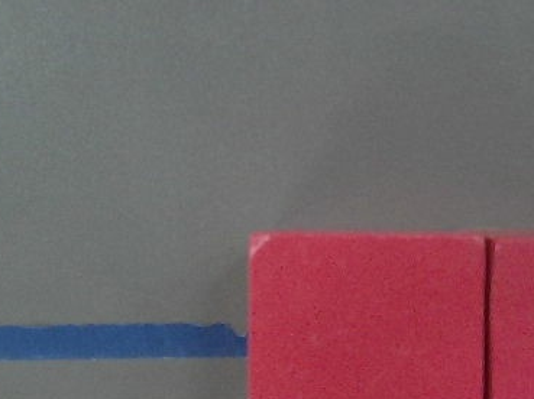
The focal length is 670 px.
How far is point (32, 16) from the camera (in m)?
0.185
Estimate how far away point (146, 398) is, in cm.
19.2
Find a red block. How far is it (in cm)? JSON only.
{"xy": [365, 321], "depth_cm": 14.1}
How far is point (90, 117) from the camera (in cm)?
18.7
